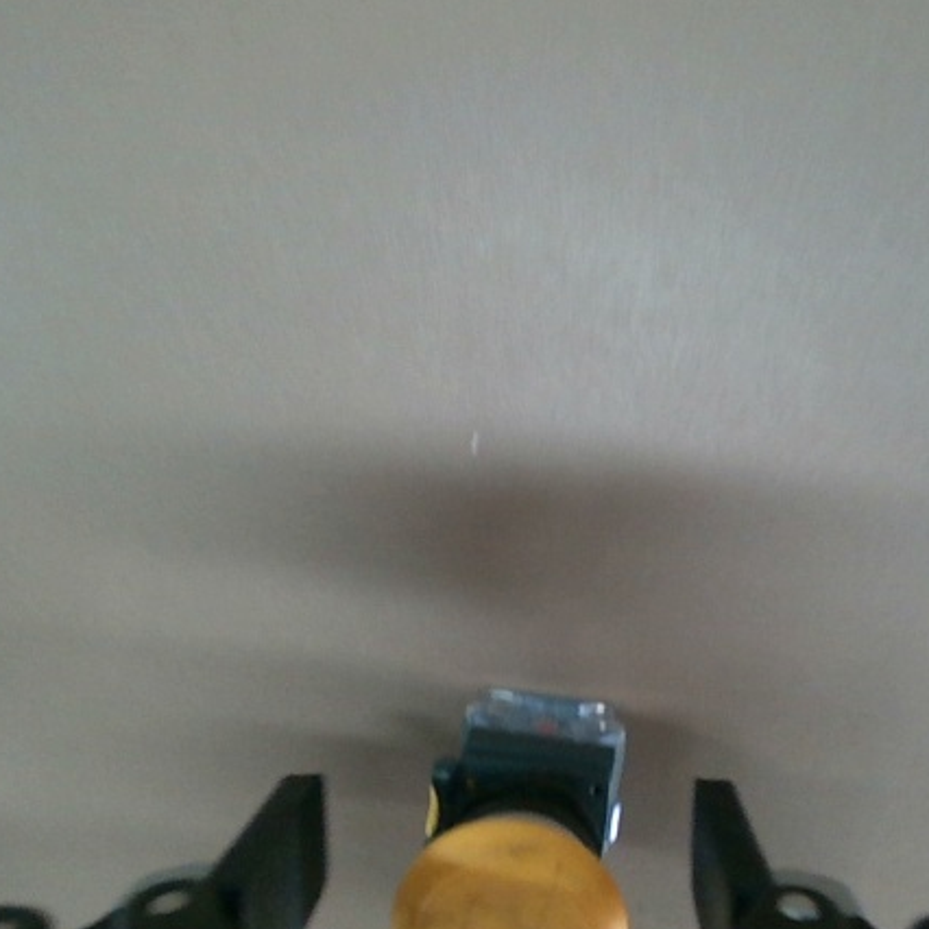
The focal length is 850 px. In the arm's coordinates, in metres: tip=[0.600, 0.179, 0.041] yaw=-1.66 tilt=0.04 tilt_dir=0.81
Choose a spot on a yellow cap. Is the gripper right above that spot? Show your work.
Yellow cap: pixel (509, 912)
Where the gripper would land: (514, 818)
Error right in the image ≈ 0.002 m
Error up in the image ≈ -0.001 m
Image right, in the arm's axes = (cos(yaw), sin(yaw)) = (cos(-1.66), sin(-1.66)) = (-0.089, -0.996)
Image up, in the arm's axes = (-sin(yaw), cos(yaw)) = (0.996, -0.089)
Move = error right × image right + error up × image up = 0.002 × (-0.089, -0.996) + (-0.001) × (0.996, -0.089) = (-0.001, -0.002) m
New position = tip + move = (0.600, 0.179) + (-0.001, -0.002) = (0.599, 0.177) m
Length of the move = √((-0.001)² + (-0.002)²) = 0.002 m
Lined up (within 0.02 m)? 0.002 < 0.02, so yes
